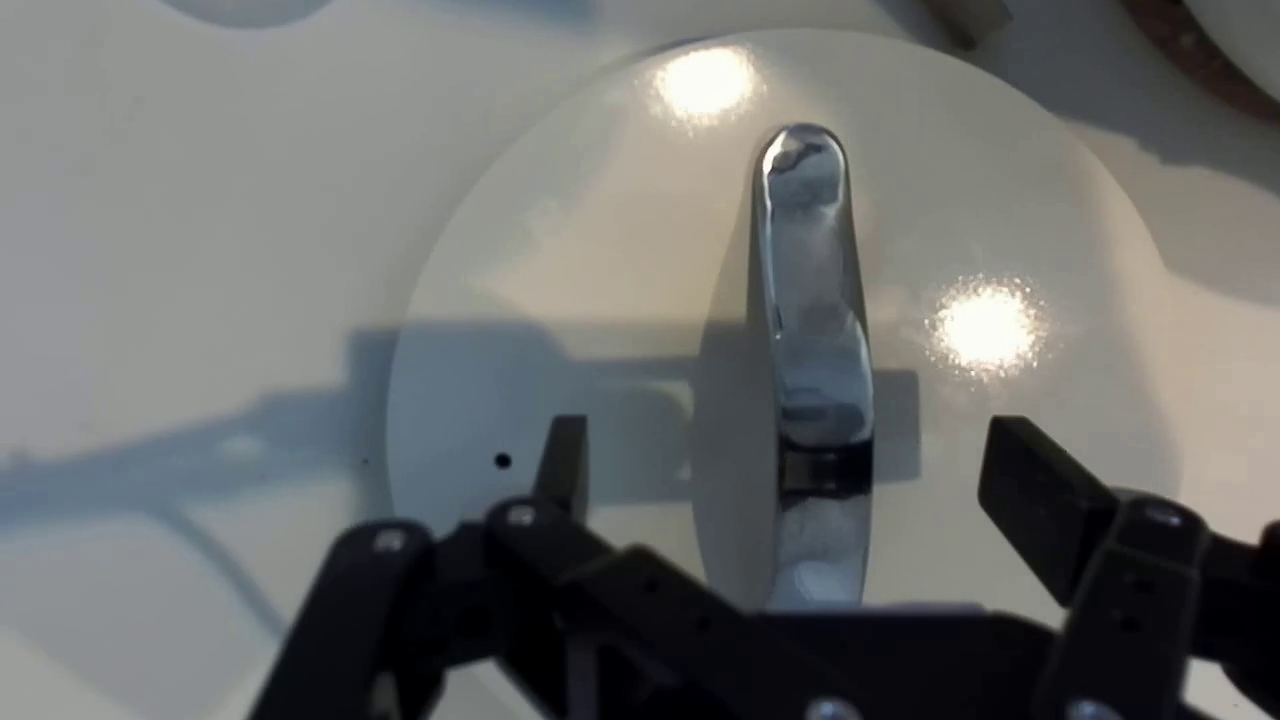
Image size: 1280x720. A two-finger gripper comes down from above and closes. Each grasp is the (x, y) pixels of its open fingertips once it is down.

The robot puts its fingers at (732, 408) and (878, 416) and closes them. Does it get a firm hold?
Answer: Yes

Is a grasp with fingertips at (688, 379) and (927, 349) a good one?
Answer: Yes

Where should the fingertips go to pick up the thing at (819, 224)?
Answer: [[713, 357], [897, 353]]

